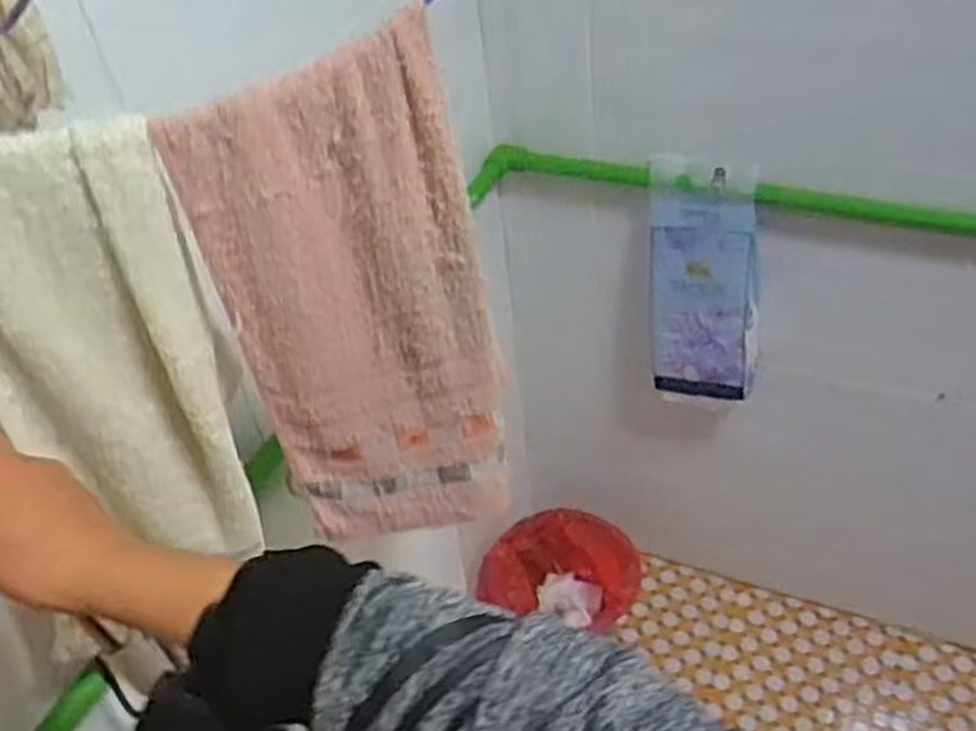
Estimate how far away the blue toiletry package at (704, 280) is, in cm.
127.6
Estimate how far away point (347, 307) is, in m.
0.573
